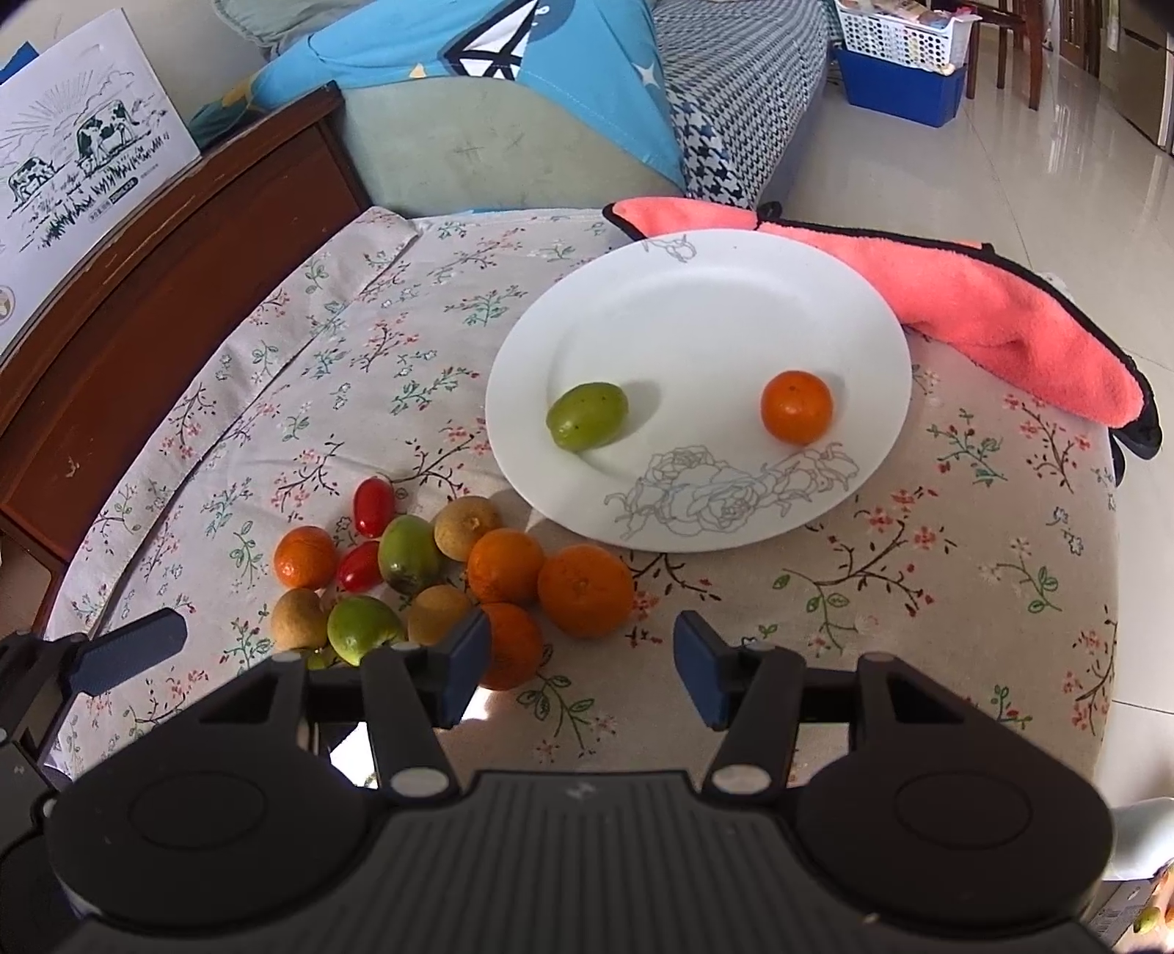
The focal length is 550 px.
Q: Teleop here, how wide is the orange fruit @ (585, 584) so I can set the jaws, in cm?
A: 3.2 centimeters
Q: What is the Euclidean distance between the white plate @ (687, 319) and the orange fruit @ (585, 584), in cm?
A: 15.9 centimeters
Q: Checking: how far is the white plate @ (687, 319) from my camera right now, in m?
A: 0.270 meters
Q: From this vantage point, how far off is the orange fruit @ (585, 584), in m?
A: 0.182 meters
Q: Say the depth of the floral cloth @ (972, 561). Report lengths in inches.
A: 6.8 inches
